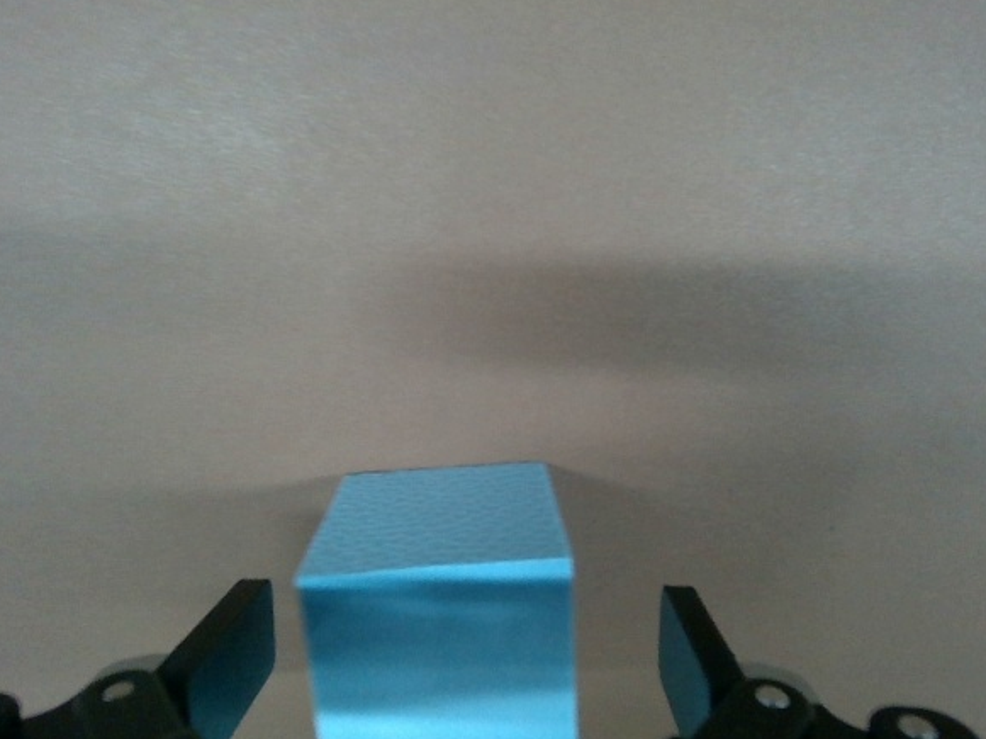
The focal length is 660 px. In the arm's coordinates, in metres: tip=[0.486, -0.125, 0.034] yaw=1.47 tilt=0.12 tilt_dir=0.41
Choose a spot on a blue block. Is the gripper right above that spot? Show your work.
Blue block: at (438, 643)
Where the gripper would land: (468, 624)
Offset right in the picture ≈ -0.005 m
Offset up in the picture ≈ 0.011 m (measured in the arm's xy plane; from this camera angle, the point appears below the landing spot)
Picture right, in the arm's axes = (cos(yaw), sin(yaw)) = (cos(1.47), sin(1.47)) = (0.101, 0.995)
Picture up, in the arm's axes = (-sin(yaw), cos(yaw)) = (-0.995, 0.101)
Move = offset right * picture right + offset up * picture up = -0.005 * (0.101, 0.995) + 0.011 * (-0.995, 0.101) = (-0.011, -0.004) m
Goal = tip + move = (0.486, -0.125) + (-0.011, -0.004) = (0.475, -0.129) m
Distance to move = sqrt((-0.011)^2 + (-0.004)^2) = 0.012 m
Lined up (within 0.02 m)? 0.012 < 0.02, so yes
